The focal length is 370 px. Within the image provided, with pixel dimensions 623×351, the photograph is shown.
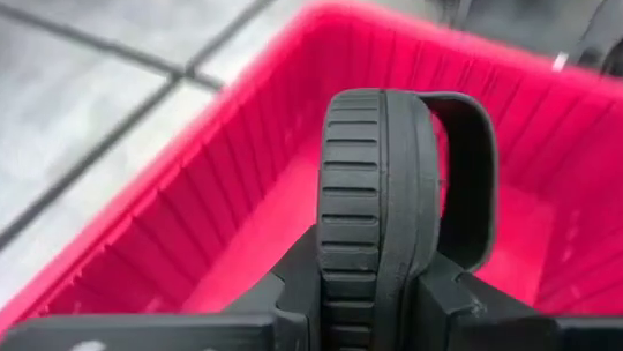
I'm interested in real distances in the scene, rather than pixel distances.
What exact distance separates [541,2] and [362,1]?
42.41 inches

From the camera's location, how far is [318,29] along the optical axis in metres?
0.501

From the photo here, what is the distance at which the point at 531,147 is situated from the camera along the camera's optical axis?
1.569ft

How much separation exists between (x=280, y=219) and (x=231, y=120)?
0.611ft

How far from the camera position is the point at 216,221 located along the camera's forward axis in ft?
1.532

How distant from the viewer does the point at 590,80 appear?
39.4 centimetres

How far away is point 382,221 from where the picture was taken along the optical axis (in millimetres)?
77

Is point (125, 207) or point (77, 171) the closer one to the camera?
point (125, 207)

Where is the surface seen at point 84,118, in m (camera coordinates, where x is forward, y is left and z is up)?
(2.043, 1.220, 0.308)

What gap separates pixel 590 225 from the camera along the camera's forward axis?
0.412 m

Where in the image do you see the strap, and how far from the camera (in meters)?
(472, 174), 0.122 meters

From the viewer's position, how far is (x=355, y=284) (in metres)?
0.076

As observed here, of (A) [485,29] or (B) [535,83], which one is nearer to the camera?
(B) [535,83]

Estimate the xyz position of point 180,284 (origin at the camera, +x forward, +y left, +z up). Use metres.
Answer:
(0.452, 0.157, -0.131)

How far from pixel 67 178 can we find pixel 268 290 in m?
2.083

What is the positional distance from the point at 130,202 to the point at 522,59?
1.451ft

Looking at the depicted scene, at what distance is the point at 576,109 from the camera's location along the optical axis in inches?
16.25
